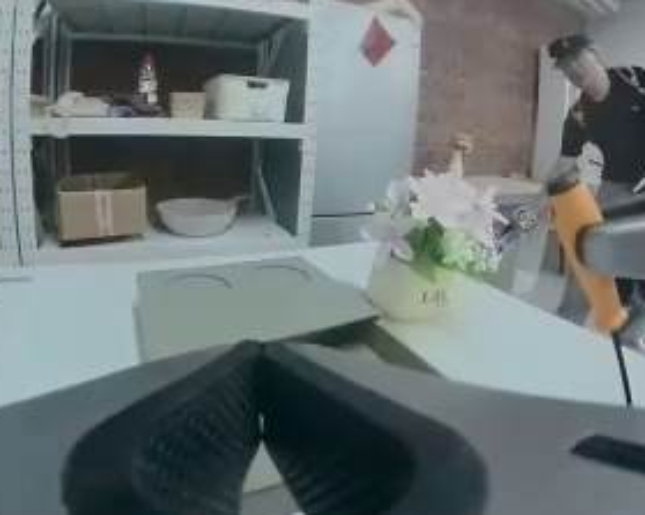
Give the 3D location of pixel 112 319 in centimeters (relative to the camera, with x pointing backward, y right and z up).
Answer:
(-38.5, -25.2, -8.7)

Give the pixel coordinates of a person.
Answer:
(620, 130)

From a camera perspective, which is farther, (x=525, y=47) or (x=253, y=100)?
(x=525, y=47)

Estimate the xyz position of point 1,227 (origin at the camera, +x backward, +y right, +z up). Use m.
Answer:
(-0.785, -0.957, 0.044)

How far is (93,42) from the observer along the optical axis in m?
1.14

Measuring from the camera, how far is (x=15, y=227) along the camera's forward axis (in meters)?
0.81

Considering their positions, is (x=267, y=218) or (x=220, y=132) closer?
(x=220, y=132)

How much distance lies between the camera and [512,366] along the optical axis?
15.82 inches

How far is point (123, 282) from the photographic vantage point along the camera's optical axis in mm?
472

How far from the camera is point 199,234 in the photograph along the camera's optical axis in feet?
3.89

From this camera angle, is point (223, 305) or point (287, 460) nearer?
point (287, 460)

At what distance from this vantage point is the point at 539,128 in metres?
2.90

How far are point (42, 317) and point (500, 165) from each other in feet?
10.52

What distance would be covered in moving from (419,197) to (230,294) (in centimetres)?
25.4

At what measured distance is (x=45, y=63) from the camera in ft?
3.38

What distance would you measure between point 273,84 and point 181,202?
2.041 ft

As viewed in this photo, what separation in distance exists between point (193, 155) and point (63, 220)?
840mm

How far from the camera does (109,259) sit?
100.2cm
